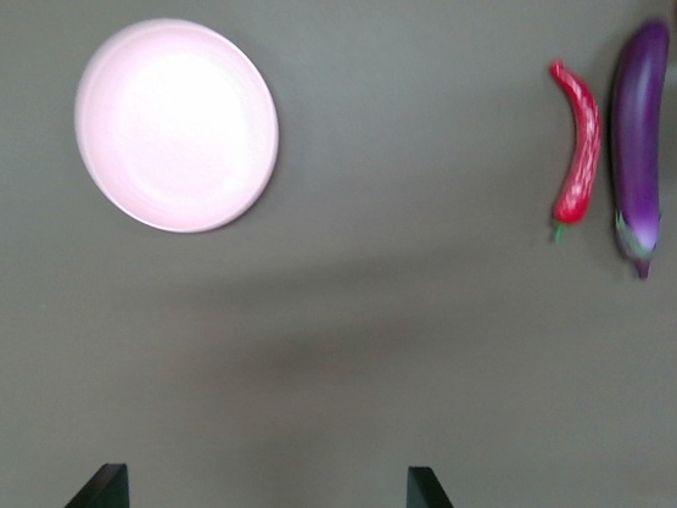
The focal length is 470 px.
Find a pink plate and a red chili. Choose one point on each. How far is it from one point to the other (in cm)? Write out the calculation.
Pink plate: at (175, 116), depth: about 47.7 cm
Red chili: at (570, 207), depth: about 48.4 cm
Offset across the image: about 41.5 cm
Depth offset = 48.4 - 47.7 = 0.7 cm
Straight-line distance = sqrt(offset across the image^2 + depth offset^2) = sqrt(41.5^2 + 0.7^2) = 41.5 cm
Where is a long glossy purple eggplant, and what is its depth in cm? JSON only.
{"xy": [638, 90], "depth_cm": 44.1}
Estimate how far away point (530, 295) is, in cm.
52.9
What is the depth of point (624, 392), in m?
0.560
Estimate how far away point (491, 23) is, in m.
0.452
